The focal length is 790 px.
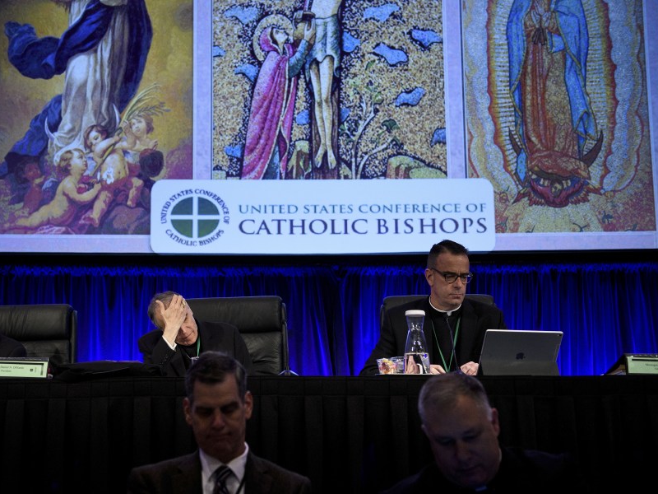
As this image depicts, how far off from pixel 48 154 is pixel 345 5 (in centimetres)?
228

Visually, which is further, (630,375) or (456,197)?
(456,197)

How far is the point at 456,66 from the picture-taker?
546 cm

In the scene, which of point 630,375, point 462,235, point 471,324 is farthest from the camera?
point 462,235

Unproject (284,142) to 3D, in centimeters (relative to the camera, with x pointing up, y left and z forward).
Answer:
(71, 30, 536)

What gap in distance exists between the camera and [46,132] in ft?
17.5

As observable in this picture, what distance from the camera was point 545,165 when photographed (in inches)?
213

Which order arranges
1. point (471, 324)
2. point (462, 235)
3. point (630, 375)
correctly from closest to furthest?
point (630, 375) → point (471, 324) → point (462, 235)

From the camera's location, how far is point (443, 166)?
535 cm

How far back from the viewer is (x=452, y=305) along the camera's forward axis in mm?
3477

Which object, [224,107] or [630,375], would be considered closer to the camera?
[630,375]

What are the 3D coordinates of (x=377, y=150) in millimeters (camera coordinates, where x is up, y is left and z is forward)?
(655, -331, 5344)

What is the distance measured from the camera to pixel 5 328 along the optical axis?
13.1 feet

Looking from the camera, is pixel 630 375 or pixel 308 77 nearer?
pixel 630 375

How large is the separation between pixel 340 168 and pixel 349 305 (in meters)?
0.95

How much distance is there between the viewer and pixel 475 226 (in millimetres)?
5256

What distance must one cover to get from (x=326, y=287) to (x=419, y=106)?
1.40 metres

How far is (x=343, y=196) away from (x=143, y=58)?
5.58ft

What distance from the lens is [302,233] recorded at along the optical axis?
5247mm

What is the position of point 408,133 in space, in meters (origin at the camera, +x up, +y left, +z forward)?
(0.77, -0.54, 5.37)

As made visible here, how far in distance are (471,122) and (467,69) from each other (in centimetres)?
37

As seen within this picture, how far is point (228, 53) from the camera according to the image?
544 centimetres

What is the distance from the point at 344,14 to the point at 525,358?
3487 millimetres
